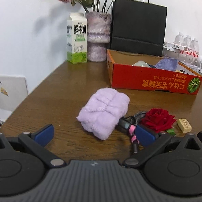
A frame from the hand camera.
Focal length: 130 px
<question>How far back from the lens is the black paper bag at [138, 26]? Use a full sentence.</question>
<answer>Along the camera's viewing axis, the black paper bag at [138, 26] is 50.8 centimetres out.</answer>
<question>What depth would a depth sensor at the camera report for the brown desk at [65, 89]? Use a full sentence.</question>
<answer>The brown desk at [65, 89] is at a depth of 34.1 centimetres.</answer>
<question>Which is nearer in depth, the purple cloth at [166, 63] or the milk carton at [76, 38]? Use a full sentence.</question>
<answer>Between the purple cloth at [166, 63] and the milk carton at [76, 38], the one more in the foreground is the purple cloth.</answer>
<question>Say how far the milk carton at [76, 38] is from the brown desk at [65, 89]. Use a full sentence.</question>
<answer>In the real scene, the milk carton at [76, 38] and the brown desk at [65, 89] are separated by 28.6 centimetres, point to point.</answer>
